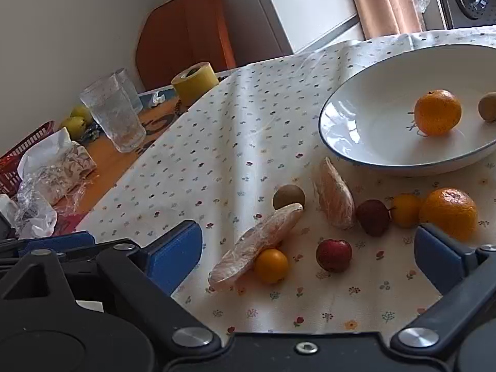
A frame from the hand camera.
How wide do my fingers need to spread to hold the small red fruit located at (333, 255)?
0.9 inches
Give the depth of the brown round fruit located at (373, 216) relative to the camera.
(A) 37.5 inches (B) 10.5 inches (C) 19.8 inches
B
